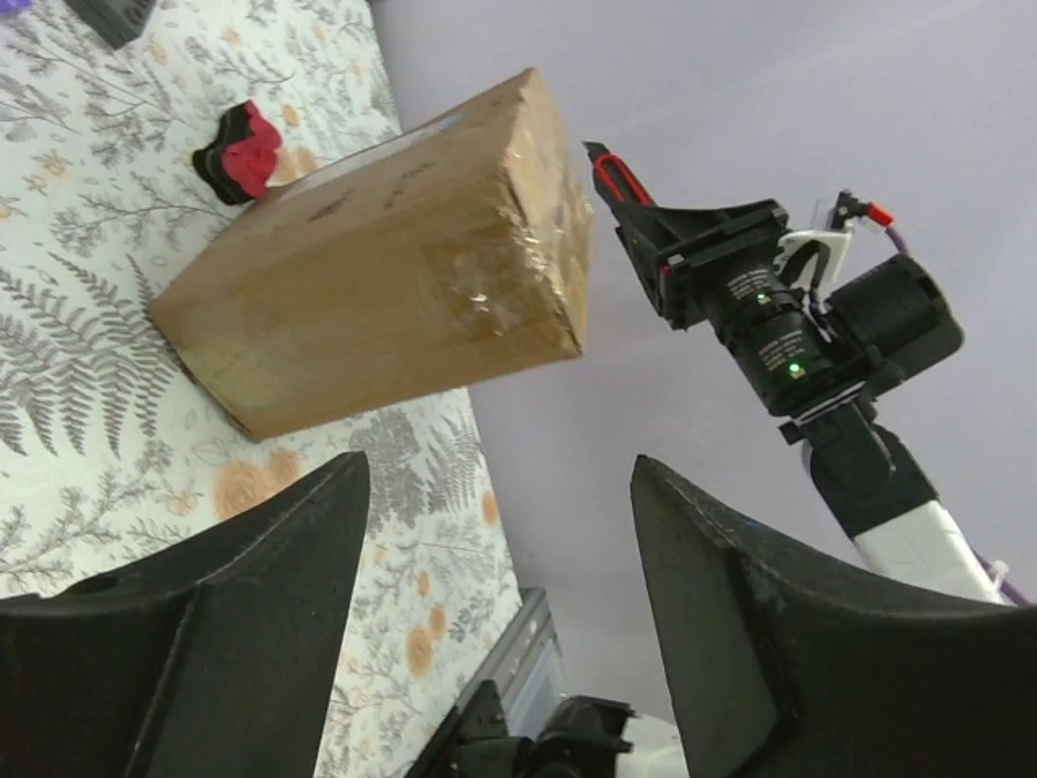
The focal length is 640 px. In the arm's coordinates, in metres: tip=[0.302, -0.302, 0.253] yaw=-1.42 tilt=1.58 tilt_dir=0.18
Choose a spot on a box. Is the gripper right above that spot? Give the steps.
Box: at (415, 268)
Where the gripper would land: left of the image
Gap right in the image ≈ 0.039 m
Gap up in the image ≈ 0.156 m
Image right, in the arm's axes = (cos(yaw), sin(yaw)) = (cos(-1.42), sin(-1.42)) = (0.150, -0.989)
Image up, in the arm's axes = (-sin(yaw), cos(yaw)) = (0.989, 0.150)
Move = gap right × image right + gap up × image up = 0.039 × (0.150, -0.989) + 0.156 × (0.989, 0.150) = (0.160, -0.015) m
New position = tip + move = (0.302, -0.302) + (0.160, -0.015) = (0.462, -0.317) m
Length of the move = √(0.160² + (-0.015)²) = 0.161 m
Lined up (within 0.02 m)? 0.161 ≥ 0.02, so no
